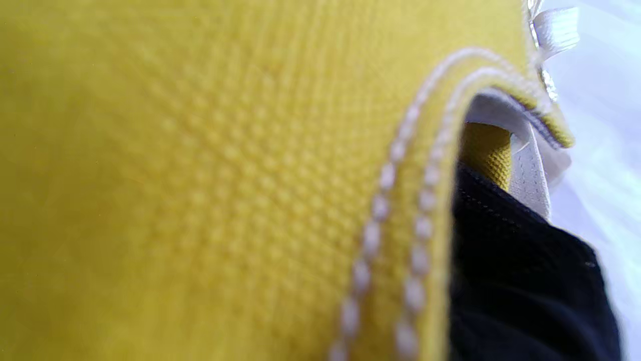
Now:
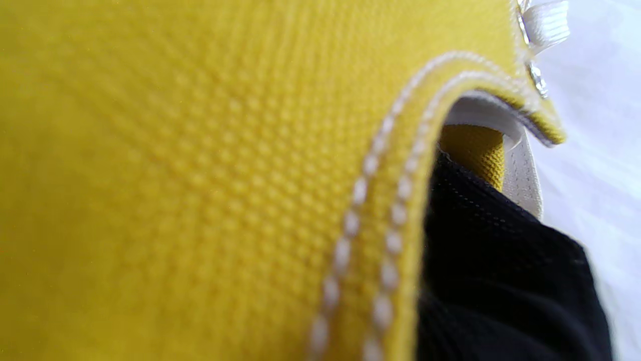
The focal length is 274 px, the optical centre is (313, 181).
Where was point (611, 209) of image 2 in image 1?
out of view
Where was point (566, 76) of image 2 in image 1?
[623, 118]
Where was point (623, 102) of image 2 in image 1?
out of view
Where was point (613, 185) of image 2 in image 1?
out of view
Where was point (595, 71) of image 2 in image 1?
out of view
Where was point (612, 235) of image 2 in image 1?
out of view
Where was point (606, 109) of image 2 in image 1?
out of view
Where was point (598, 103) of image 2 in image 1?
out of view
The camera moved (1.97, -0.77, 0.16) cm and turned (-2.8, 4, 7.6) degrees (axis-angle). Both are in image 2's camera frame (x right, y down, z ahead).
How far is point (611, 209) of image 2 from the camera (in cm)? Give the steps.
Same point in image 1: out of view, so can't triangulate
Depth by eye ≈ 36.7 cm
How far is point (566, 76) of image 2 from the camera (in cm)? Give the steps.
Same point in image 1: (623, 118)
Lens distortion: too large to triangulate
Depth by eye ≈ 39.8 cm
